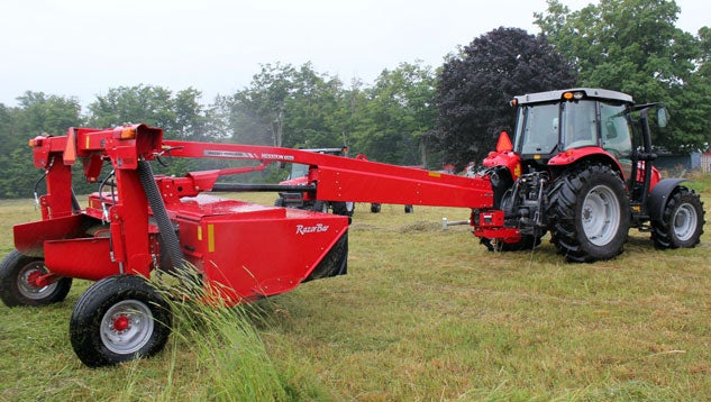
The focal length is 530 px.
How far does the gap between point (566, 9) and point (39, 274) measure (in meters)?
36.0

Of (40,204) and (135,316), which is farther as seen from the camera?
(40,204)

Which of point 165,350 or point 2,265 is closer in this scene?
point 165,350

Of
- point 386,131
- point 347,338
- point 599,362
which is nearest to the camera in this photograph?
point 599,362

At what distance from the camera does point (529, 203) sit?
6.32 meters

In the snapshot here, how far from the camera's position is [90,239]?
12.6 ft

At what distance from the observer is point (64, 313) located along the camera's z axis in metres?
4.49

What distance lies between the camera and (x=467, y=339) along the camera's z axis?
3.69 meters

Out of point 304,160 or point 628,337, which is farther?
point 304,160

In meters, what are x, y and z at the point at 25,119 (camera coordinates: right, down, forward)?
(-23.81, -5.87, 37.88)

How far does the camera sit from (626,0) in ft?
96.9

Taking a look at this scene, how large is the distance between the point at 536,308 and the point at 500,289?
0.79 m

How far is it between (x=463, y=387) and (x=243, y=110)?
147ft

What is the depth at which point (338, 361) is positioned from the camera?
3389mm

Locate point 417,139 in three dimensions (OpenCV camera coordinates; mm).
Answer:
(4554, -4513, 38719)

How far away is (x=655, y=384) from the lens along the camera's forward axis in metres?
2.92

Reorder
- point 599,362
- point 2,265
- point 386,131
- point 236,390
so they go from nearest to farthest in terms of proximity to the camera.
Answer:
1. point 236,390
2. point 599,362
3. point 2,265
4. point 386,131

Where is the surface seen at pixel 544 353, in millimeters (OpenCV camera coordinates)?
(1220, 984, 3395)

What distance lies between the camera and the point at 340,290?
5387 millimetres

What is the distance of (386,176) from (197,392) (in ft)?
10.1

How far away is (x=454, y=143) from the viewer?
26.5m

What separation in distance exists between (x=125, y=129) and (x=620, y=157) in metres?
6.07

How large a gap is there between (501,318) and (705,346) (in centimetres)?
136
